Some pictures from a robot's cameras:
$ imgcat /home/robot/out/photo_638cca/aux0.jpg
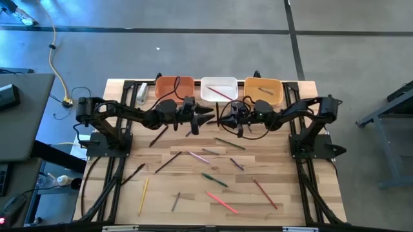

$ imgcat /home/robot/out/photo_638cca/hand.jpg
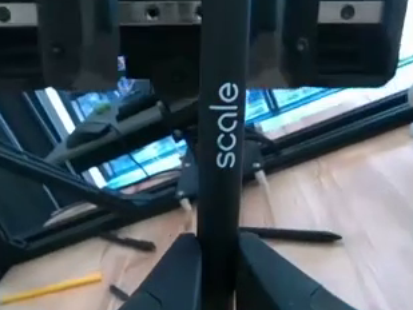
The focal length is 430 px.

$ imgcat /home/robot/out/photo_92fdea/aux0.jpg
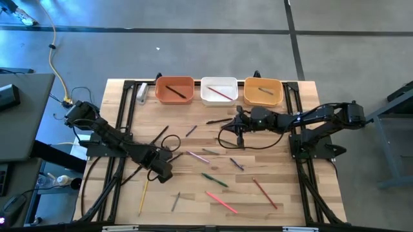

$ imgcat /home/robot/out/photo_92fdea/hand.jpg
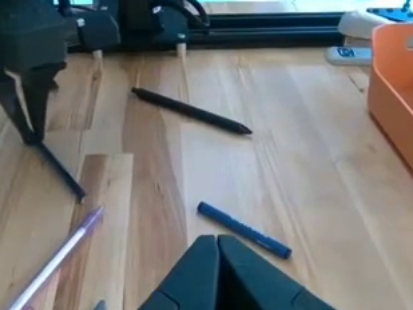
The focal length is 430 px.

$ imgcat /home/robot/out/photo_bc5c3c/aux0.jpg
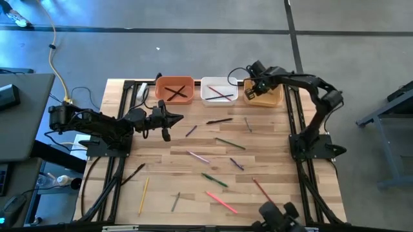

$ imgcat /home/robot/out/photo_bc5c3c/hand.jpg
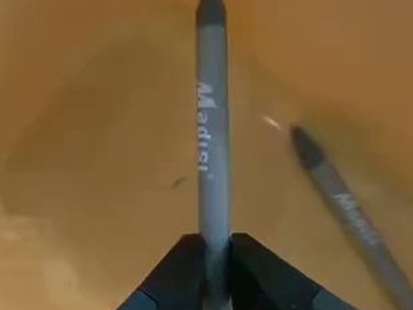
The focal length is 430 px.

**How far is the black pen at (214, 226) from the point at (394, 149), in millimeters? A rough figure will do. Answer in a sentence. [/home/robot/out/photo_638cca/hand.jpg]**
Going straight from the black pen at (214, 226) to the point at (394, 149) covers 463 millimeters.

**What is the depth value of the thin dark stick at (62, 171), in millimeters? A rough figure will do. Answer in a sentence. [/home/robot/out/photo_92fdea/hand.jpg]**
The depth of the thin dark stick at (62, 171) is 361 millimeters.

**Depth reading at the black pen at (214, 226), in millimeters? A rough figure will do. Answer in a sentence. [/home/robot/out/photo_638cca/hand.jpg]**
By my estimate, the black pen at (214, 226) is 94 millimeters from the camera.

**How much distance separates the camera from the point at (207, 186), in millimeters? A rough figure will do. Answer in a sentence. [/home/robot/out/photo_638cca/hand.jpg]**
The point at (207, 186) lies at roughly 93 millimeters from the camera.

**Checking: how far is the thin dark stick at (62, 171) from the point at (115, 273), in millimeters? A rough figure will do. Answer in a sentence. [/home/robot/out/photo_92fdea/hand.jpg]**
Taking depth into account, the thin dark stick at (62, 171) and the point at (115, 273) are 119 millimeters apart.

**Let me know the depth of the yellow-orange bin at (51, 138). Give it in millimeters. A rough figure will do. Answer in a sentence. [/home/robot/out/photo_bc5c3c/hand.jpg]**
The camera sees the yellow-orange bin at (51, 138) at a depth of 145 millimeters.

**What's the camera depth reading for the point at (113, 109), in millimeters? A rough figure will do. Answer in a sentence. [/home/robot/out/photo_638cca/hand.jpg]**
The range from the camera to the point at (113, 109) is 1139 millimeters.

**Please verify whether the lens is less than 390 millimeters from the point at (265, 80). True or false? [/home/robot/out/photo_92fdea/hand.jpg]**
False

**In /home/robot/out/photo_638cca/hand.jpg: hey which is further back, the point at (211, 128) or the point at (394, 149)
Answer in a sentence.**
Of the two, the point at (211, 128) and the point at (394, 149), the farther is the point at (394, 149).

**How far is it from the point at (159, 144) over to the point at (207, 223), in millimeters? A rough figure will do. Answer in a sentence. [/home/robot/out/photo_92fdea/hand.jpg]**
A string stretched from the point at (159, 144) to the point at (207, 223) would measure 108 millimeters.

